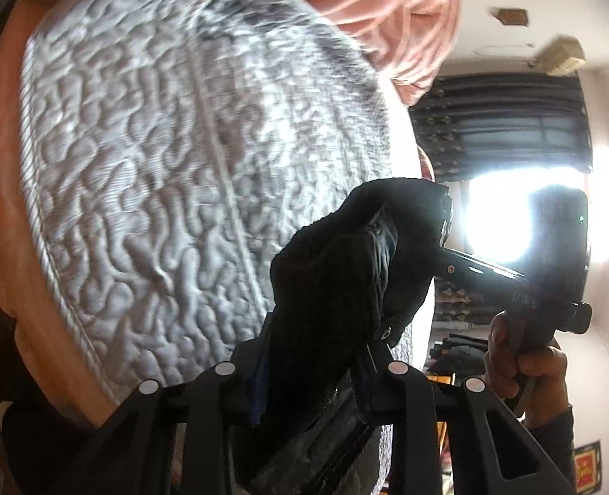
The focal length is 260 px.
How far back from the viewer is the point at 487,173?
2460 mm

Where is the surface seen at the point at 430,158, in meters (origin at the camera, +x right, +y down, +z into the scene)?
(1.494, -1.071, 2.731)

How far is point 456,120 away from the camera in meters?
2.404

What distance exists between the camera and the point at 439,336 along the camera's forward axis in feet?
10.599

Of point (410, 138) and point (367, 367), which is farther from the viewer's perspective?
point (410, 138)

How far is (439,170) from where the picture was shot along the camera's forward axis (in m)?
2.724

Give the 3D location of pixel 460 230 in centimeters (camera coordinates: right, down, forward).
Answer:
(202.9, -23.3, 296.6)

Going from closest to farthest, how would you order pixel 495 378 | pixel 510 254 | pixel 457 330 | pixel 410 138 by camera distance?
pixel 495 378 → pixel 410 138 → pixel 510 254 → pixel 457 330

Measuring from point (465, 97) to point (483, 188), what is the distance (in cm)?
117.1

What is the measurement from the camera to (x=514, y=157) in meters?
2.205

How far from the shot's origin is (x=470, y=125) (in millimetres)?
2340

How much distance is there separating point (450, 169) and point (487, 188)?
61.6cm

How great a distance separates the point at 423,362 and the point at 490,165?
98.28 inches

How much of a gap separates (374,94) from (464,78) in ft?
9.470

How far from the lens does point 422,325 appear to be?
118.0 centimetres

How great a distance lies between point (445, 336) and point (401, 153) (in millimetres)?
3257

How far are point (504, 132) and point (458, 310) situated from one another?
2537 mm

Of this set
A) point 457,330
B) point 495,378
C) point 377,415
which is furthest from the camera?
point 457,330

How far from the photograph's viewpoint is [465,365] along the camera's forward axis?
223.7cm

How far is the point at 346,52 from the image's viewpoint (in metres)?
0.314

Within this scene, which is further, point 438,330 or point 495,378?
point 438,330

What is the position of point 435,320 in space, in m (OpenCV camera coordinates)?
(1.991, 1.102, 3.497)

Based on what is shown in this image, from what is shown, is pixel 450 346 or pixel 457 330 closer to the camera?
pixel 450 346
